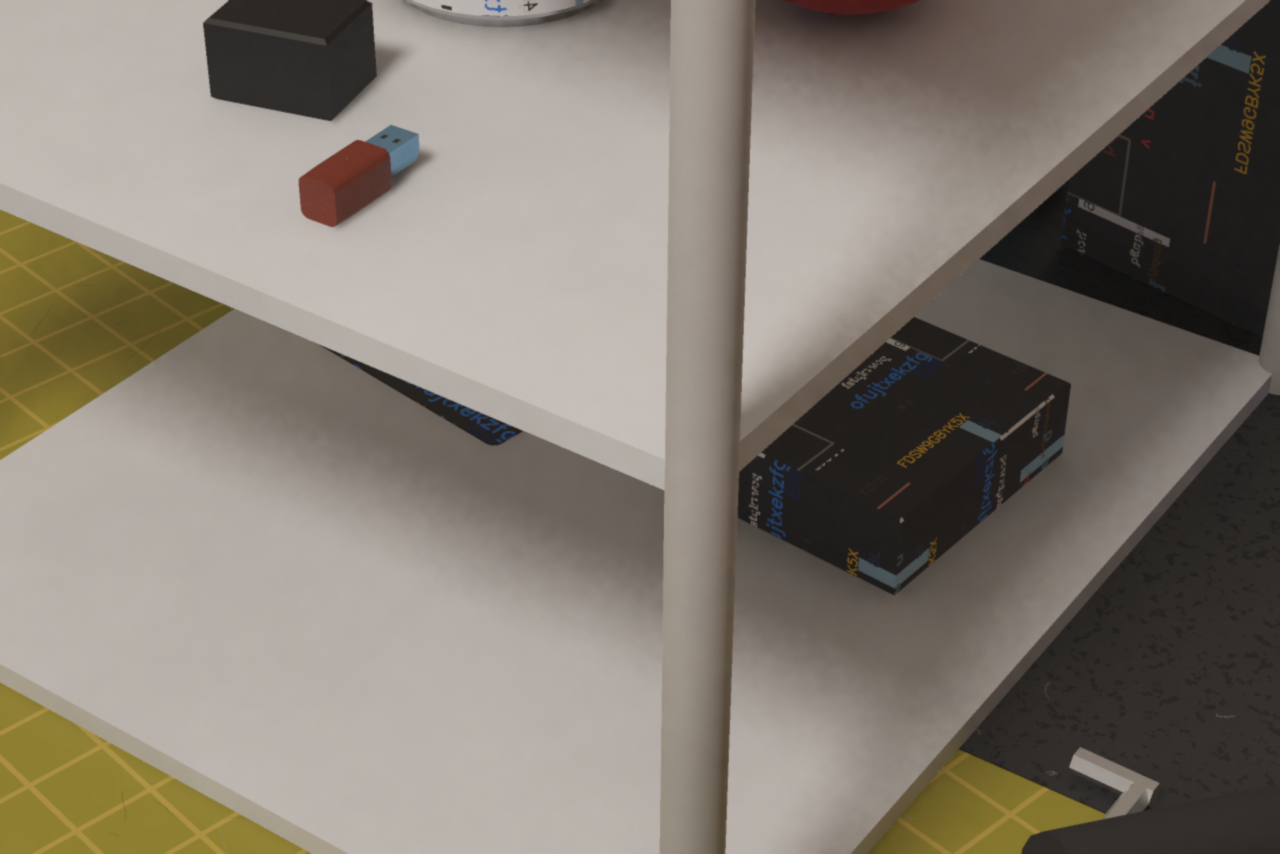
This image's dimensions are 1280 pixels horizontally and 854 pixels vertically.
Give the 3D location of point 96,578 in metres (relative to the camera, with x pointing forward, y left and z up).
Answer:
(0.706, 0.155, -0.043)

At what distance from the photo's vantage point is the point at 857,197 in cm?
56.4

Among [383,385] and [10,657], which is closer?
[10,657]

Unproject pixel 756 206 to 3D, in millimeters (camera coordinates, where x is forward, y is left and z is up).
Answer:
(560, -26, 50)

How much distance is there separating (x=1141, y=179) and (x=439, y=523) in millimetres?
273

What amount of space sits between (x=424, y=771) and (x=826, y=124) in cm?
19.7

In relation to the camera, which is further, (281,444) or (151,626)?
(281,444)

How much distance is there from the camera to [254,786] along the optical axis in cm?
63.8

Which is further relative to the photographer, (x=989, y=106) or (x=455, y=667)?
(x=455, y=667)

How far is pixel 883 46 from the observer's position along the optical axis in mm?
625

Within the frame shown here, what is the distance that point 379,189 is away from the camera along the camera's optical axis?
1.835ft

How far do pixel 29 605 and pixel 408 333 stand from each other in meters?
0.23

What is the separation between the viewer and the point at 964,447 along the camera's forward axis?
714 mm

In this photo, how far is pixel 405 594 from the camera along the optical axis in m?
0.70

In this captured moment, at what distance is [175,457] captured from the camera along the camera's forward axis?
75.4 centimetres

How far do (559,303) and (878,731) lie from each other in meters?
0.19

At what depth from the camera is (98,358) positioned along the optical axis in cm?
81.2
